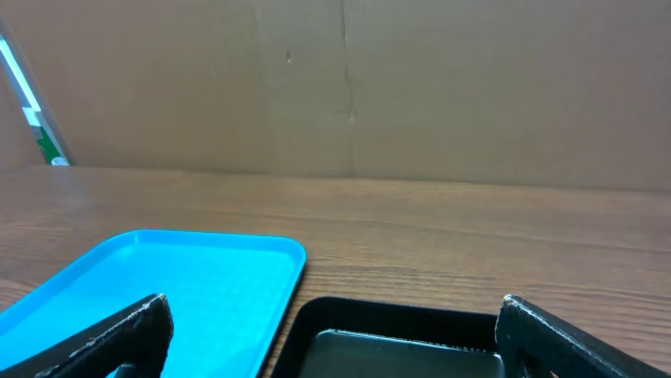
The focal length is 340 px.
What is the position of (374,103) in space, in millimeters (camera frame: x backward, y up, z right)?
(-588, 145, 73)

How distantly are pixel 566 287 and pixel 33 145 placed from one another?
1.225 metres

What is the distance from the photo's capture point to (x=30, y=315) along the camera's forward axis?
0.372 m

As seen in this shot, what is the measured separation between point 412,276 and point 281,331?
157 millimetres

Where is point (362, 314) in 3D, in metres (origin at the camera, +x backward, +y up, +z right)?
(-0.304, -0.113, 0.027)

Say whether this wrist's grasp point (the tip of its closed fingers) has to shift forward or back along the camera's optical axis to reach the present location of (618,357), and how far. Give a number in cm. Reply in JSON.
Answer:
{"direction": "back", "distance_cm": 3.4}

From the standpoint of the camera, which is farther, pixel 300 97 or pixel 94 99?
pixel 94 99

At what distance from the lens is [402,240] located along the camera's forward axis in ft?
1.491

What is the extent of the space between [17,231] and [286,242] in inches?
18.92

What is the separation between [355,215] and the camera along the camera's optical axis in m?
0.524

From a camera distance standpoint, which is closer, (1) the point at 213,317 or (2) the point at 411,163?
(1) the point at 213,317

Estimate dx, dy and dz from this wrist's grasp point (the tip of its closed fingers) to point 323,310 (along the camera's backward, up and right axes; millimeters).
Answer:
(-213, -76, -8)

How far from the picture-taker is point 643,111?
483 millimetres

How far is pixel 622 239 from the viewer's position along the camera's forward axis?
1.370 ft

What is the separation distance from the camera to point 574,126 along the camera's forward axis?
51.7 centimetres

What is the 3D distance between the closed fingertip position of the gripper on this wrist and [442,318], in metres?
0.226

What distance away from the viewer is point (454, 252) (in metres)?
0.422

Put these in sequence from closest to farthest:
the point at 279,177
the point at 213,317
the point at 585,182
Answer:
the point at 213,317 → the point at 585,182 → the point at 279,177

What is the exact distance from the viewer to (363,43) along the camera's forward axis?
548mm

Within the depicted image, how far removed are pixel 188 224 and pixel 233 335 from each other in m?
0.265

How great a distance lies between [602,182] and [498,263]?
29.5 centimetres

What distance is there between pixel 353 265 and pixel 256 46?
1.371 ft

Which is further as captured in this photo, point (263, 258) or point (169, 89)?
point (169, 89)

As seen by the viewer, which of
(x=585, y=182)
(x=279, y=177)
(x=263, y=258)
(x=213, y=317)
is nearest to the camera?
(x=213, y=317)

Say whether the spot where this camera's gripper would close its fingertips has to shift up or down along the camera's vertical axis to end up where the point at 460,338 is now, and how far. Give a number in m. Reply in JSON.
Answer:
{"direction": "down", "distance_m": 0.094}

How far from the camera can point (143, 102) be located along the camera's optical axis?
72.5cm

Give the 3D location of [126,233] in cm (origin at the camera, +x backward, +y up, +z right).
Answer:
(-48.9, -6.7, -29.8)
